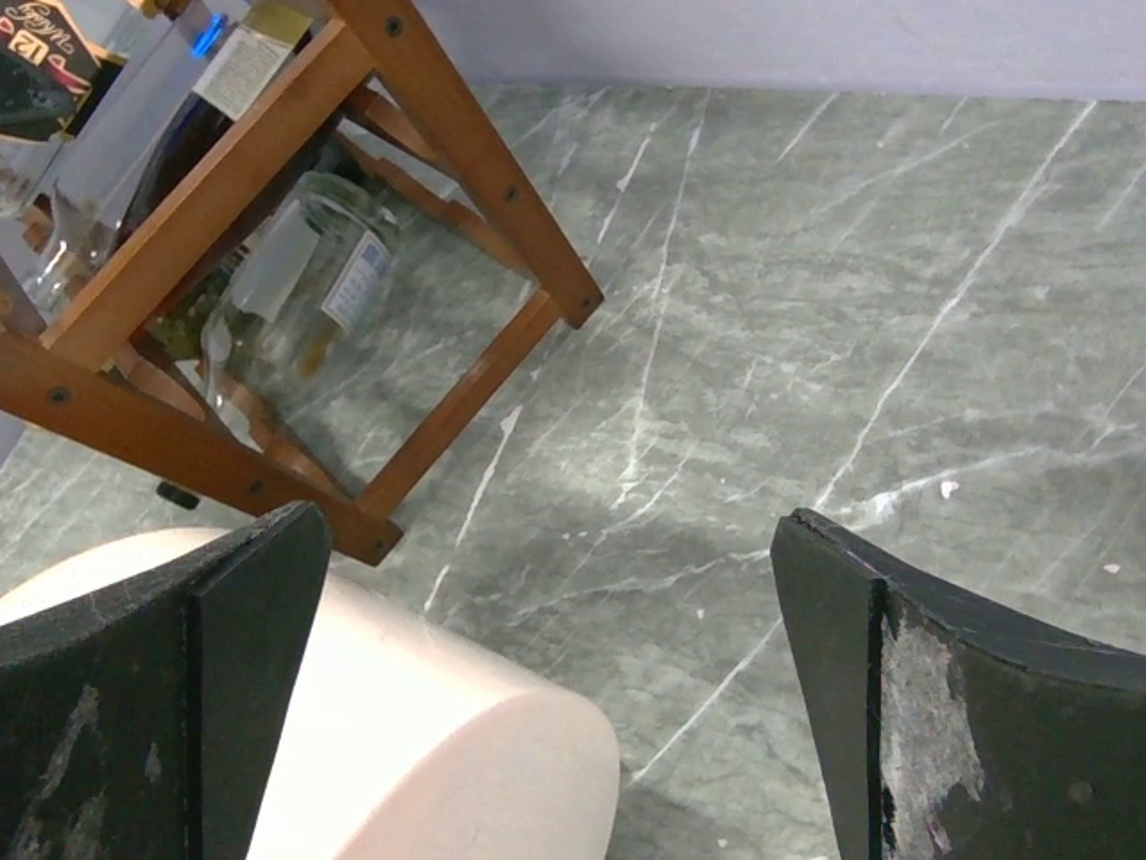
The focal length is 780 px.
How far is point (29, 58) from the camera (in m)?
0.346
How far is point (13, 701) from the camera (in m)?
0.068
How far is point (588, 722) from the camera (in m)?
0.295
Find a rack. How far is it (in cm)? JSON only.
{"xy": [36, 368], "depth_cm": 29.9}
